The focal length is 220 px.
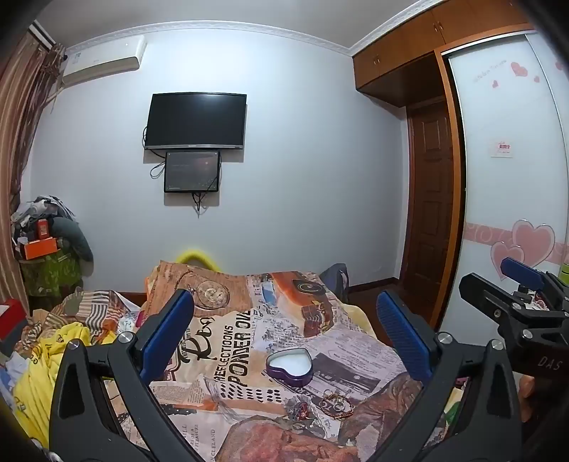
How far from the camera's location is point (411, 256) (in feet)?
6.553

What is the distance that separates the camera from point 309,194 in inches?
68.22

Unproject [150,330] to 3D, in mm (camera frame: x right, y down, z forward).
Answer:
(-58, 44, 75)

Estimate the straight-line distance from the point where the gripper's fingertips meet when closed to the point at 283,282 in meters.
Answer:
0.847

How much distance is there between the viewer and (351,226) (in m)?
1.917

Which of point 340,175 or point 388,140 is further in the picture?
point 388,140

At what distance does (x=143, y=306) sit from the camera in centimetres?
64.5

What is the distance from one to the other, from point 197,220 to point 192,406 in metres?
1.373

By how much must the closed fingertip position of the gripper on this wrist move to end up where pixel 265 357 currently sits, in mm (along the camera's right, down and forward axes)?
(-44, 259, 307)

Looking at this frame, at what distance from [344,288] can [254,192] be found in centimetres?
100.1

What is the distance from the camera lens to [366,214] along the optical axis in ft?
6.419

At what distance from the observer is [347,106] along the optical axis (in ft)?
5.679

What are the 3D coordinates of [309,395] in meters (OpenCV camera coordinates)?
(0.046, 0.311, 0.319)

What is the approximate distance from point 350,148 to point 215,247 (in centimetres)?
140.4

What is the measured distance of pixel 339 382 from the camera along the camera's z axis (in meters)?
0.350

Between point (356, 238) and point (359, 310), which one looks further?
point (356, 238)

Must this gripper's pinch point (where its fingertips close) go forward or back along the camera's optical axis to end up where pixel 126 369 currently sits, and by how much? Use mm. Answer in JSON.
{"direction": "back", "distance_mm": 82}

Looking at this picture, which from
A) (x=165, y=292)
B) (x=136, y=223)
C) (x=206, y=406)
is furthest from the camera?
(x=136, y=223)

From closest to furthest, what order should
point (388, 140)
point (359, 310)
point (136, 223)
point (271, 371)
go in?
point (271, 371) → point (359, 310) → point (136, 223) → point (388, 140)

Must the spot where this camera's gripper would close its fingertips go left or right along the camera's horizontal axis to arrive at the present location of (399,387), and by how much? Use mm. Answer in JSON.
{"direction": "right", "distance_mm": 225}

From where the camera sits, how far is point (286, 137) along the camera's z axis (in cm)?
159.5

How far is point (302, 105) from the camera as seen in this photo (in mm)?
1595

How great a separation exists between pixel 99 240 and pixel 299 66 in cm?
218.0

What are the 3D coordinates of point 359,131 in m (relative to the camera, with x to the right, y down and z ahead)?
(0.694, -0.907, 1.807)

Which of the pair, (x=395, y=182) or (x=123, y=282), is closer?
(x=123, y=282)

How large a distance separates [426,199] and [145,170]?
242.2cm

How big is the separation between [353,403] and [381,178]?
80.35 inches
